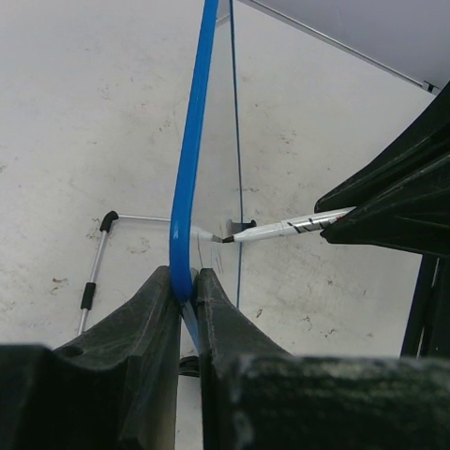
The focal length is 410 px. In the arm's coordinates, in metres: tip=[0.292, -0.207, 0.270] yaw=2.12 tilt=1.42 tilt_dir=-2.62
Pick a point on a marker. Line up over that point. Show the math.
Marker: at (298, 225)
Going straight down, the gripper lands at: (143, 391)
Error right in the image: about 0.072 m
Error up in the image: about 0.062 m
Image right, in the arm's axes = (cos(yaw), sin(yaw)) = (cos(2.12), sin(2.12)) = (-0.522, 0.853)
Image up, in the arm's axes = (-sin(yaw), cos(yaw)) = (-0.853, -0.522)
Move = error right * image right + error up * image up = 0.072 * (-0.522, 0.853) + 0.062 * (-0.853, -0.522) = (-0.090, 0.029) m
Goal = tip + move = (0.292, -0.207) + (-0.090, 0.029) = (0.202, -0.178) m
Distance to move = sqrt((-0.090)^2 + 0.029^2) = 0.095 m
Already lined up (within 0.02 m)? 0.095 >= 0.02, so no
